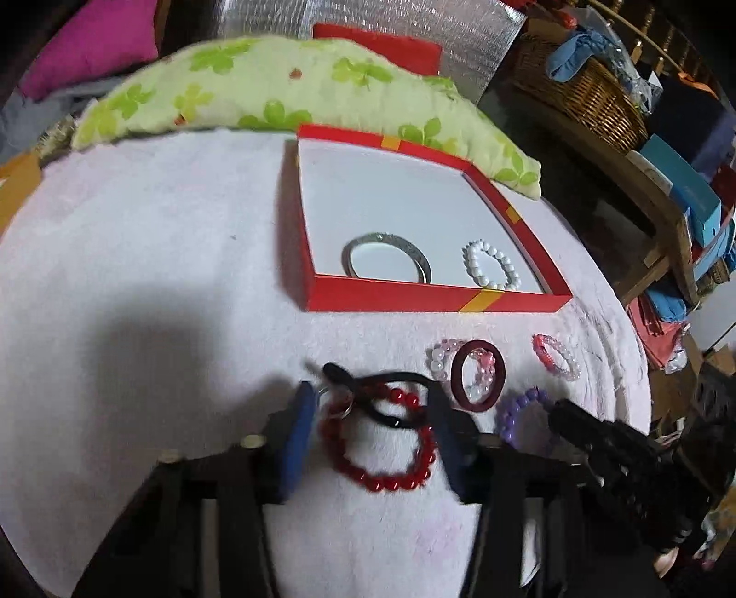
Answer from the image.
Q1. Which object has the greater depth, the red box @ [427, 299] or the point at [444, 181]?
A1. The point at [444, 181]

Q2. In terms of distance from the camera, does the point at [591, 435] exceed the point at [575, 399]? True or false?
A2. False

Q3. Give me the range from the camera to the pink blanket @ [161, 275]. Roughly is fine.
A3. Approximately 149 millimeters

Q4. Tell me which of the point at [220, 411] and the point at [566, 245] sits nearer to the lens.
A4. The point at [220, 411]

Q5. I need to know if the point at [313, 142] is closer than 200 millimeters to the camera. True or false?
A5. False

